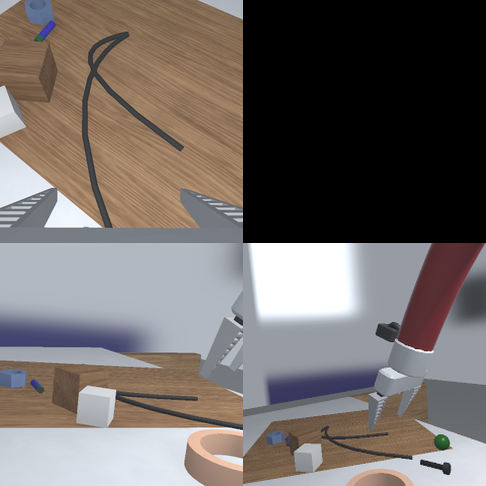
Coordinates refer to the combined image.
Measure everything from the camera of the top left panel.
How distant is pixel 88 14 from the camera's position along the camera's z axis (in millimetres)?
351

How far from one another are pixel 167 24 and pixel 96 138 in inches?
8.75

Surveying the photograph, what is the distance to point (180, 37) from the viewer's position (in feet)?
1.10

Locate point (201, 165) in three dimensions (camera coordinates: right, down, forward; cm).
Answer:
(8.9, 4.9, 24.8)

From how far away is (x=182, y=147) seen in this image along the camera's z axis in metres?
0.25

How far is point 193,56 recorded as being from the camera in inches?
12.60

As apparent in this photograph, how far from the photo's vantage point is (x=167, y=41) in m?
0.33

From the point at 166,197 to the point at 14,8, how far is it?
0.37m

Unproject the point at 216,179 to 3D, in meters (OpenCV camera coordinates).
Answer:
(0.103, 0.063, 0.241)

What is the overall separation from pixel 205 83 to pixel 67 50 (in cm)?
20.0

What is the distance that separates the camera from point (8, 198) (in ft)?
0.72

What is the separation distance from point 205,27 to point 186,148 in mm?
211

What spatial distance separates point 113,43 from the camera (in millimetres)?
315

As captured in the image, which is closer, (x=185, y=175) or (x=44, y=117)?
(x=185, y=175)

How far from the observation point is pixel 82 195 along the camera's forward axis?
0.738 ft
